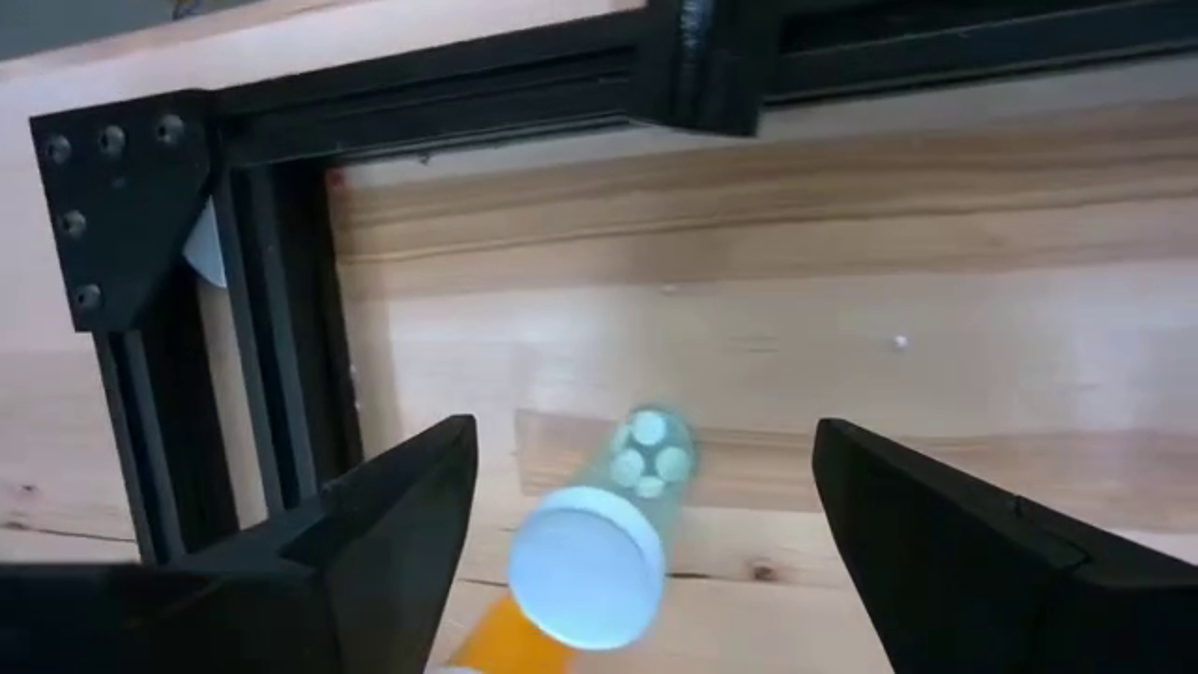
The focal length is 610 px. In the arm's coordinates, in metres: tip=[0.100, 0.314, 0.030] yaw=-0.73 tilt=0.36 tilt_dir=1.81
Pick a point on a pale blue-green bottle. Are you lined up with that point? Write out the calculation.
Pale blue-green bottle: at (618, 515)
Where the gripper would land: (692, 399)
Gap right in the picture ~ -0.002 m
Gap up in the picture ~ -0.005 m
Picture right, in the arm's axes = (cos(yaw), sin(yaw)) = (cos(-0.73), sin(-0.73)) = (0.745, -0.667)
Picture up, in the arm's axes = (-sin(yaw), cos(yaw)) = (0.667, 0.745)
Move = gap right * picture right + gap up * picture up = -0.002 * (0.745, -0.667) + (-0.005) * (0.667, 0.745) = (-0.005, -0.002) m
New position = tip + move = (0.100, 0.314) + (-0.005, -0.002) = (0.095, 0.312) m
Length of the move = sqrt((-0.005)**2 + (-0.002)**2) = 0.005 m
Lined up (within 0.02 m)? 0.005 < 0.02, so yes
